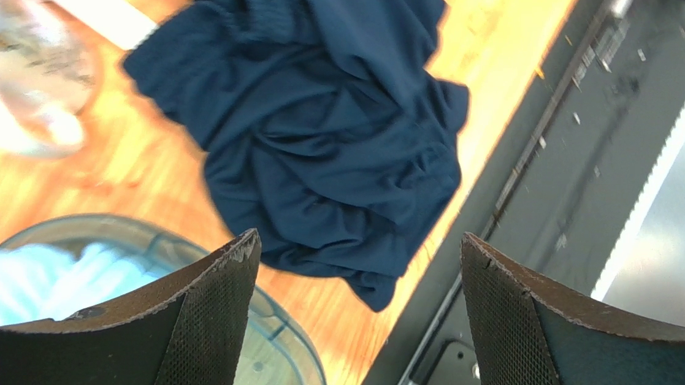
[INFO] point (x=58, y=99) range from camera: 30.1 centimeters.
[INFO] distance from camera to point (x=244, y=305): 13.1 centimeters.
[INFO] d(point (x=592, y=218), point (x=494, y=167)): 10.8 centimeters.
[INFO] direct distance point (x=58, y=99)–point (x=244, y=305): 26.8 centimeters.
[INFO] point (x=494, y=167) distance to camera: 37.4 centimeters.
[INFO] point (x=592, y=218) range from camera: 37.2 centimeters.
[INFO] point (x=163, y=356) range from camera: 7.8 centimeters.
